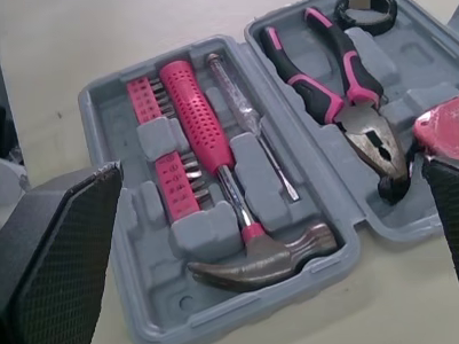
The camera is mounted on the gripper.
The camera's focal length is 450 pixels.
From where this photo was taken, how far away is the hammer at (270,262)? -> About 9.0 inches from the camera.
